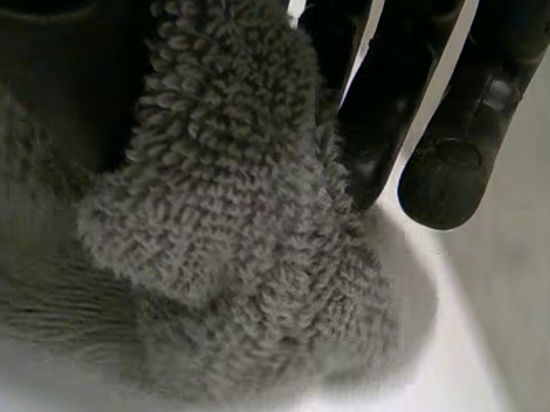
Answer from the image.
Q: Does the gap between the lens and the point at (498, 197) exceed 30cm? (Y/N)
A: Y
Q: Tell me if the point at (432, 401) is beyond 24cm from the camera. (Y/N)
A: Y
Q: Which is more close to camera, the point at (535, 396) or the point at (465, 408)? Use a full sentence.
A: When the point at (535, 396) and the point at (465, 408) are compared by distance to the camera, the closer is the point at (465, 408).
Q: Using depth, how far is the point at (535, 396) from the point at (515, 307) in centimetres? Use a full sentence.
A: The distance from the point at (535, 396) to the point at (515, 307) is 9.8cm.
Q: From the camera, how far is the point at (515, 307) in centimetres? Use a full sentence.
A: The camera sees the point at (515, 307) at a depth of 61.1cm.
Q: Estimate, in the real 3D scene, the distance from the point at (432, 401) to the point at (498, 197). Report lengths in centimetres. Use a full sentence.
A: The estimated distance from the point at (498, 197) to the point at (432, 401) is 26.5cm.
